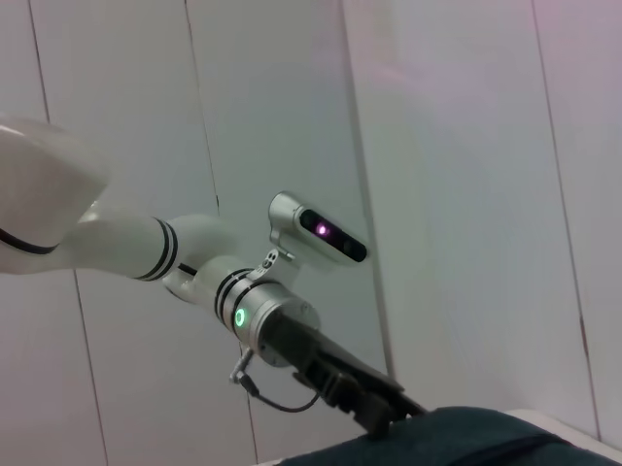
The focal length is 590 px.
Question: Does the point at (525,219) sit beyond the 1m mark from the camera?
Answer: no

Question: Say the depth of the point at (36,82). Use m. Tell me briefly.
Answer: I'd say 1.129m.

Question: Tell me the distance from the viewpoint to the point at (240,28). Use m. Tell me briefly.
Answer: 1.189m from the camera.

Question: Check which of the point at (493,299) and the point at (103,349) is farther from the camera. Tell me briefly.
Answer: My answer is the point at (103,349).

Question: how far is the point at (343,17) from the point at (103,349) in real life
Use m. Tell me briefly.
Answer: ~0.837m

